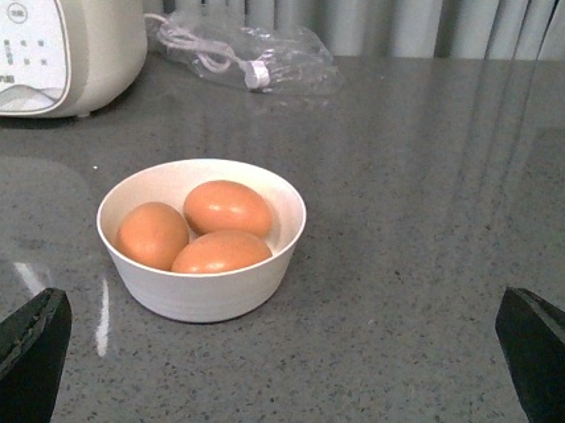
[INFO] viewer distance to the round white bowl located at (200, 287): 0.261 meters.
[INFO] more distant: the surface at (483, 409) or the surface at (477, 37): The surface at (477, 37).
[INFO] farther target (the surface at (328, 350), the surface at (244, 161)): The surface at (244, 161).
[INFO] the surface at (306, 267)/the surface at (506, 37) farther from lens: The surface at (506, 37).
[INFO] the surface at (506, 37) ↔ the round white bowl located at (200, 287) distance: 0.634 meters.
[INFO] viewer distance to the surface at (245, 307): 0.290 meters.
